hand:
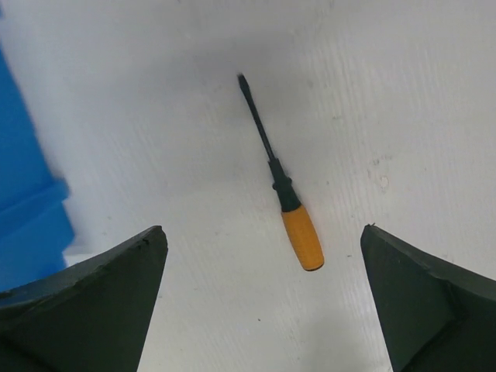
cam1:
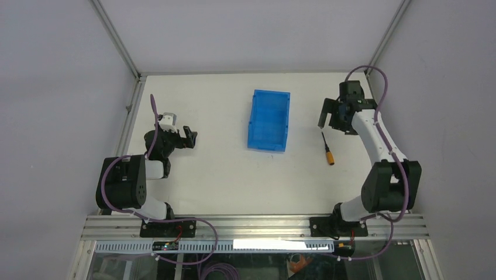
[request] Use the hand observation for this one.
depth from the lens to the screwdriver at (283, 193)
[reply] ~0.262 metres
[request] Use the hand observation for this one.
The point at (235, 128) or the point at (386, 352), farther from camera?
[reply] the point at (386, 352)
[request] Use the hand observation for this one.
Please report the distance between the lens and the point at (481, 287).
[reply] ~0.072 metres
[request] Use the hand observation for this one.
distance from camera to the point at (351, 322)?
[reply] ~0.307 metres
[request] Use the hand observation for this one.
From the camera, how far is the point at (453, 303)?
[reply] ~0.072 metres
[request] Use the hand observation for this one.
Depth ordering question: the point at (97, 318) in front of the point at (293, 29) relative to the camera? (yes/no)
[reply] yes
